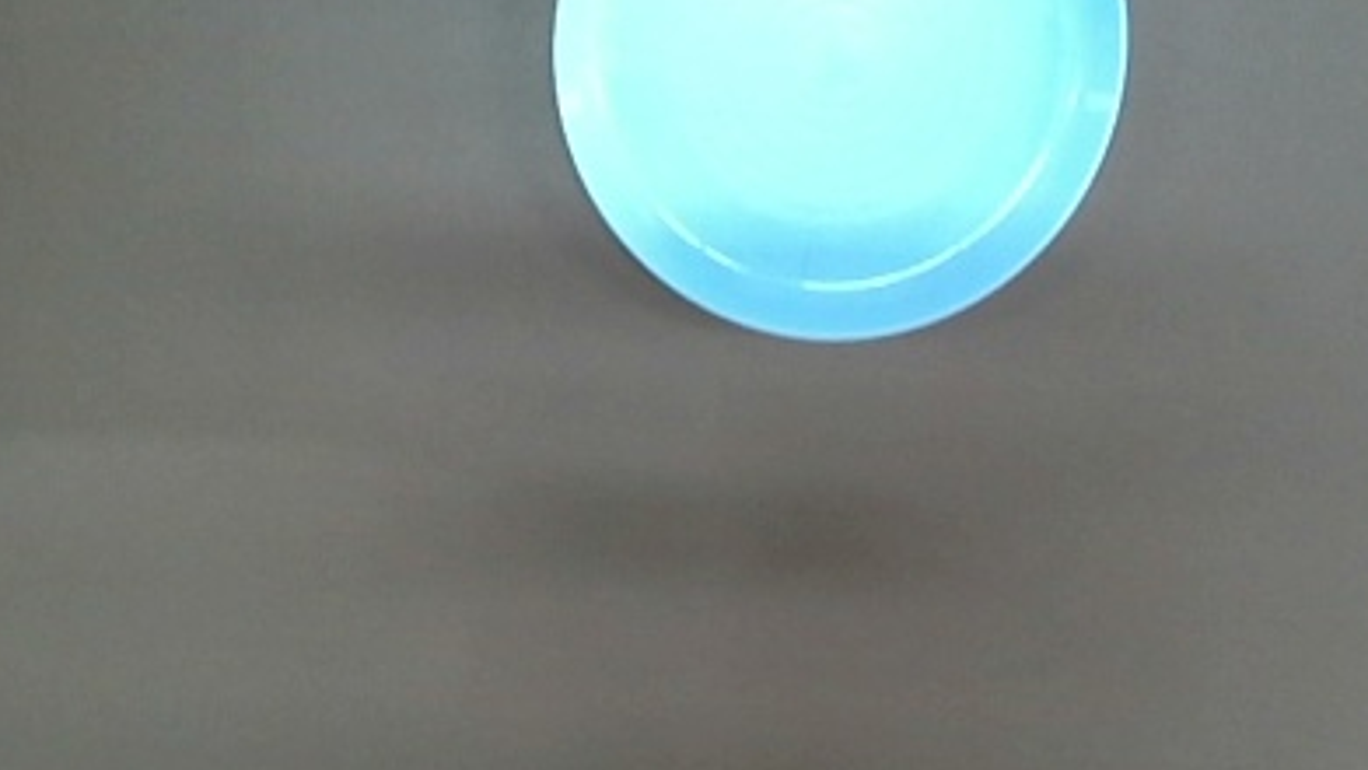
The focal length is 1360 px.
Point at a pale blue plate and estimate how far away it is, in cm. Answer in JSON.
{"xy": [844, 40], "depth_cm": 44.9}
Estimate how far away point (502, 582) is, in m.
0.510
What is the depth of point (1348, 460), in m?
0.485
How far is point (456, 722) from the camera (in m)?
0.526
